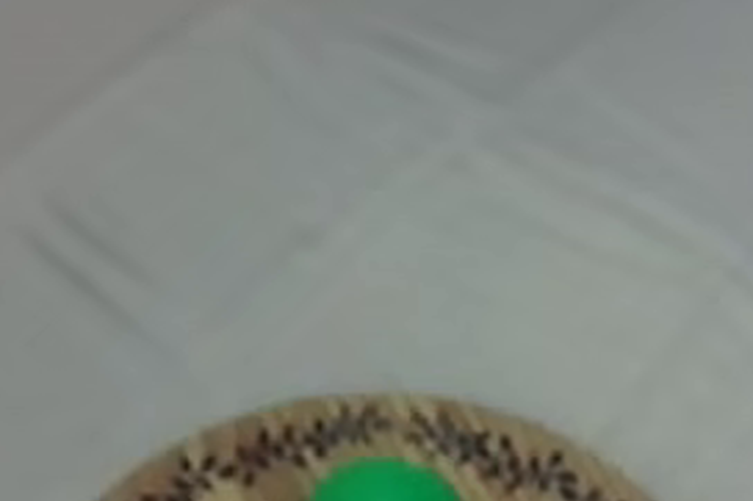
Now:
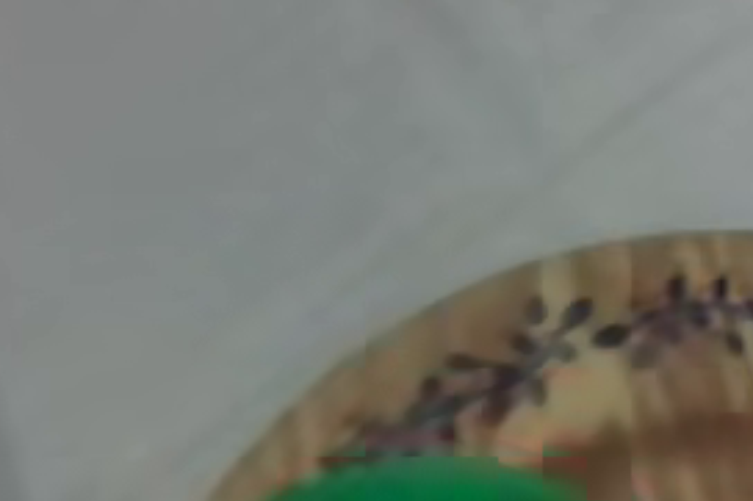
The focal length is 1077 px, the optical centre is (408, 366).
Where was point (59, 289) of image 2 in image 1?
out of view
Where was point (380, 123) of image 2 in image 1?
[110, 407]
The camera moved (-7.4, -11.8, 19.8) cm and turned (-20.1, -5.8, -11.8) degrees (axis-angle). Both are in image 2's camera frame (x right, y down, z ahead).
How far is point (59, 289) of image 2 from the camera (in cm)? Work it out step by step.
Match in image 1: out of view, so can't triangulate
Depth by eye ≈ 32.3 cm
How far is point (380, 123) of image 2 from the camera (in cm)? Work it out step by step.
Match in image 1: (110, 407)
Lens distortion: too large to triangulate
Depth by eye ≈ 32.9 cm
